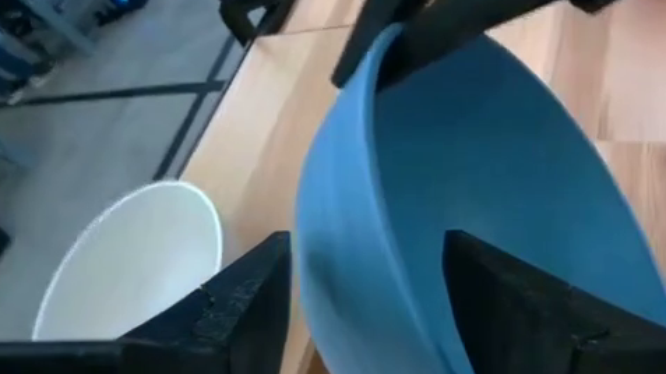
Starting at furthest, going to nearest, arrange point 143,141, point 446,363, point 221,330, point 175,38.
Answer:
point 175,38, point 143,141, point 446,363, point 221,330

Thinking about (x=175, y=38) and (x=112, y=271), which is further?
(x=175, y=38)

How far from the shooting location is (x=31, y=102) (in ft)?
10.58

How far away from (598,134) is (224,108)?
32.9 centimetres

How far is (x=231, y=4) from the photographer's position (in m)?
0.56

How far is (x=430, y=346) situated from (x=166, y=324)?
0.05 m

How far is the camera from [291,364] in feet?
0.91

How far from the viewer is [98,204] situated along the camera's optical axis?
2.15 meters

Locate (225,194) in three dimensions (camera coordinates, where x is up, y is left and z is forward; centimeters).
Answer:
(-0.6, 9.2, 38.6)

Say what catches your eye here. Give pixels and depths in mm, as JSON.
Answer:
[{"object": "bowl", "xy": [475, 156], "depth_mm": 181}]

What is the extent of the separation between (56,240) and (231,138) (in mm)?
2138

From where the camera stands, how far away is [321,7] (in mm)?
552

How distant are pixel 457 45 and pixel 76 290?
0.991 ft

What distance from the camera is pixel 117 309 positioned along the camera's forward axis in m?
0.32

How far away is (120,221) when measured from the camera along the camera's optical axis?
325mm

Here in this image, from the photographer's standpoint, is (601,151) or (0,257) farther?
(0,257)

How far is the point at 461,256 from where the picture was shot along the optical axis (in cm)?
9.4

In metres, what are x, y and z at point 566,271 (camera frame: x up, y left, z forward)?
(-0.035, -0.096, 0.188)
